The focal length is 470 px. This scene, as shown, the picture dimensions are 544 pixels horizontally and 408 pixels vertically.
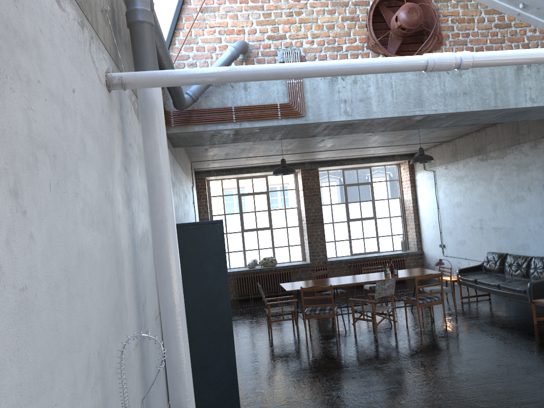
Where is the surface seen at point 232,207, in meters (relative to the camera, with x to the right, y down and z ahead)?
(-1.26, 0.13, 14.97)

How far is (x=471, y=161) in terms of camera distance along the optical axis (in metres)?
11.5

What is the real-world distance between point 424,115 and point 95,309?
5.33 m

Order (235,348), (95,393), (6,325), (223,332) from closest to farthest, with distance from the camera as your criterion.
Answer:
1. (6,325)
2. (95,393)
3. (223,332)
4. (235,348)

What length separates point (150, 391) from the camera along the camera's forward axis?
3093mm

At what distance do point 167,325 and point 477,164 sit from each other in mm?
10241

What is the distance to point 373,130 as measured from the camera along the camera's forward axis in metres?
7.05

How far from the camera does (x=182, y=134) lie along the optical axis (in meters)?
5.95

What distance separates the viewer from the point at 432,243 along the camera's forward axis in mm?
14028

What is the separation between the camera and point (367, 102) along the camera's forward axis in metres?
6.13

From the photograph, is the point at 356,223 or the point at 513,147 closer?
the point at 513,147

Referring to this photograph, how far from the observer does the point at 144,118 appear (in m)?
2.88

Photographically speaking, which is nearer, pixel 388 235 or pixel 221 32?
pixel 221 32

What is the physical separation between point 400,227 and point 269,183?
459 cm

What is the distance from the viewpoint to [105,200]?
2.34m

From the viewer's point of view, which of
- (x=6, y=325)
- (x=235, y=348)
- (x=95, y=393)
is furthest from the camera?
(x=235, y=348)

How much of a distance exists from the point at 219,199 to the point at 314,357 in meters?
8.25

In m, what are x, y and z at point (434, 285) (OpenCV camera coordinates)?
(2.98, 1.48, 8.61)

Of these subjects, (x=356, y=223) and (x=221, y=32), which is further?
(x=356, y=223)

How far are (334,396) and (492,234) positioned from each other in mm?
6922

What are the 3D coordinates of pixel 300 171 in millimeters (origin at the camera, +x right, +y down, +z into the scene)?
(891, -989, 14494)

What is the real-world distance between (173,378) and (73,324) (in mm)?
1309

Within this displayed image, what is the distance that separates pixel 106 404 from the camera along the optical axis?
2014 millimetres
